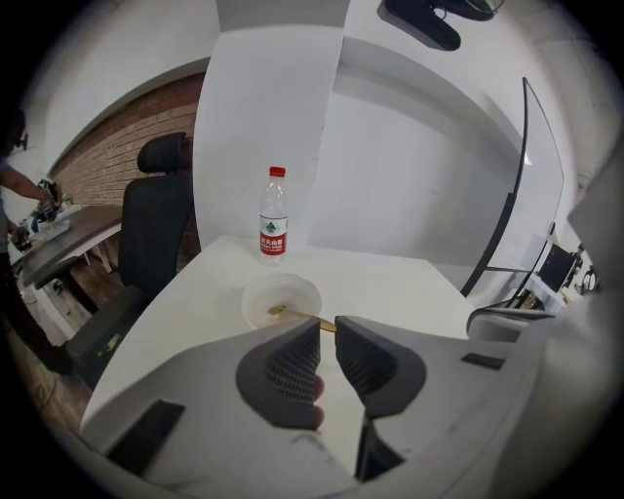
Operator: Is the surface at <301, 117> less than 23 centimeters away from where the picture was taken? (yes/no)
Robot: No.
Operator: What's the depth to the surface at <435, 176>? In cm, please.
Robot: 54.1
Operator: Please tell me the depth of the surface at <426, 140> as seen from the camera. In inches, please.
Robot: 18.4
